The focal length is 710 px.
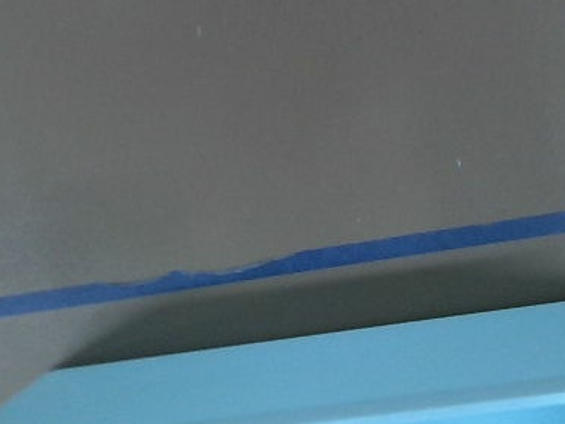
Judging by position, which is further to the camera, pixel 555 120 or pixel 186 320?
pixel 186 320

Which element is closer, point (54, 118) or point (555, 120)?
point (555, 120)

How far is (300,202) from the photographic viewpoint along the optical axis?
0.936 feet

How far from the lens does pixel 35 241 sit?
0.300 m

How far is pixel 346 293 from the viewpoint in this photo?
0.291 m

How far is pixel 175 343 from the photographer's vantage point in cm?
30.2

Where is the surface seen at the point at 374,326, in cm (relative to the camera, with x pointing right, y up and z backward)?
(3.8, -4.8, -29.1)

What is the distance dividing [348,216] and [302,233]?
20 millimetres

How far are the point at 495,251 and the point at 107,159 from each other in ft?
0.529

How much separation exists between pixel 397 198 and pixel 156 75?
0.351 feet

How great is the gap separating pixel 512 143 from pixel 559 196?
0.095 ft

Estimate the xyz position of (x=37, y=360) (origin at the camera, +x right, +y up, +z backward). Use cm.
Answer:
(-10.6, -6.4, -30.9)

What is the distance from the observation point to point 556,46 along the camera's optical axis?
0.263 meters

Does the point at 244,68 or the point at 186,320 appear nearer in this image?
the point at 244,68

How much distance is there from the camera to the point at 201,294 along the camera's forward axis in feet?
0.975

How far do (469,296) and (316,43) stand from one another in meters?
0.119

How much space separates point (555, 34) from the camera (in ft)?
0.861

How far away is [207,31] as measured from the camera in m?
0.277

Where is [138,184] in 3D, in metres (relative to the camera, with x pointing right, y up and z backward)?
(-0.059, 0.011, -0.291)

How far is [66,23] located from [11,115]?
0.044 meters

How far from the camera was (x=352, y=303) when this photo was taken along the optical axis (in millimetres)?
291
